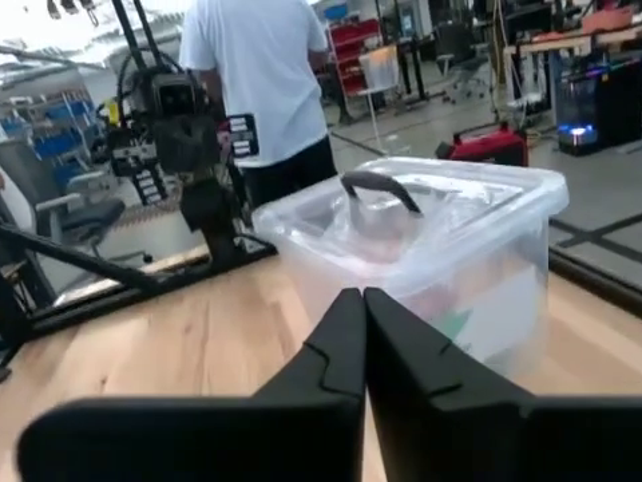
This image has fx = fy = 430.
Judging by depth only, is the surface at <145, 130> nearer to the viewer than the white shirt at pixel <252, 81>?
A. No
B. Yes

B

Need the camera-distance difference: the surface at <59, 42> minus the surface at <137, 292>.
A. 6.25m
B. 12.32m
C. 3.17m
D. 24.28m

C

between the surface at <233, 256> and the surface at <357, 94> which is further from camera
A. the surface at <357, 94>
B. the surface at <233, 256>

A

